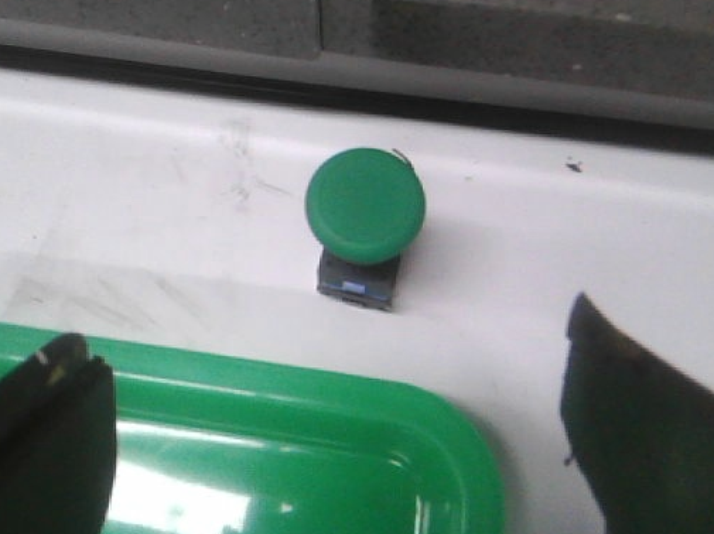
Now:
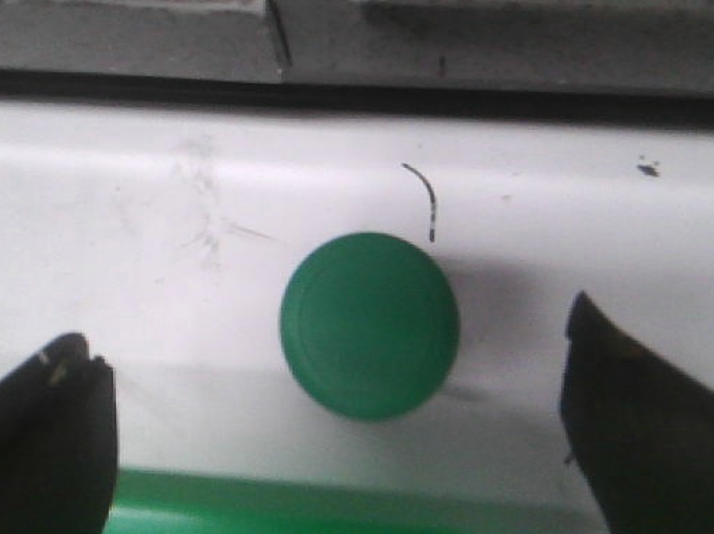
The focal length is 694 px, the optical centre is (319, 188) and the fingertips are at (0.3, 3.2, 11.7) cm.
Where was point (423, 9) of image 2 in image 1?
[416, 5]
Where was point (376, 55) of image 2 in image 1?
[382, 43]
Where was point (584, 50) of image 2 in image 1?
[519, 46]
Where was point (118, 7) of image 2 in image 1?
out of view
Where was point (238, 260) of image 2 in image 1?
[262, 207]
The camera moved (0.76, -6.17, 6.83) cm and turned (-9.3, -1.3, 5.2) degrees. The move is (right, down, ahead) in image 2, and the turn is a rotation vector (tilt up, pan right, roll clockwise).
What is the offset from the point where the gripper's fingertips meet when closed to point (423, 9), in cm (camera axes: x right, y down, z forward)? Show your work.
Match in image 1: (416, 5)
Lens distortion: small
Without the rotation = (416, 5) rotated by (9.3, 1.3, -5.2) degrees = (415, -132)
Parallax in y = -132 − 9 = -141 px
Pixels from centre = -132 − 188 = -320 px
Depth = (focal length × move down − pixels from centre × move ahead) / parallax = (694 × (-6.17) − (-320) × 6.83) / (-141) = (-4281.98 − (-2185.6)) / (-141) = -2096.38 / (-141) = 14.9 cm
Right of the camera = (x − centre x) × depth / focal length = (423 − 319) × 14.9 / 694 = 2.2 cm
Down from the camera = (y − centre y) × depth / focal length = (9 − 188) × 14.9 / 694 = -3.8 cm
From the fingertips = (right, down, depth) − fingertips = (2.2, -3.8, 14.9) − (0.3, 3.2, 11.7) = (1.9, -7.0, 3.2) cm
Between the fingers? no
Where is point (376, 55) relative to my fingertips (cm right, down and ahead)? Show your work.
Match in image 1: (382, 43)
Lens distortion: small
Without the rotation = (382, 43) rotated by (9.3, 1.3, -5.2) degrees = (382, -86)
Parallax in y = -86 − 55 = -141 px
Pixels from centre = -86 − 188 = -274 px
Depth = (focal length × move down − pixels from centre × move ahead) / parallax = (694 × (-6.17) − (-274) × 6.83) / (-141) = (-4281.98 − (-1871.42)) / (-141) = -2410.56 / (-141) = 17.1 cm
Right of the camera = (x − centre x) × depth / focal length = (376 − 319) × 17.1 / 694 = 1.4 cm
Down from the camera = (y − centre y) × depth / focal length = (55 − 188) × 17.1 / 694 = -3.3 cm
From the fingertips = (right, down, depth) − fingertips = (1.4, -3.3, 17.1) − (0.3, 3.2, 11.7) = (1.1, -6.5, 5.4) cm
Between the fingers? no
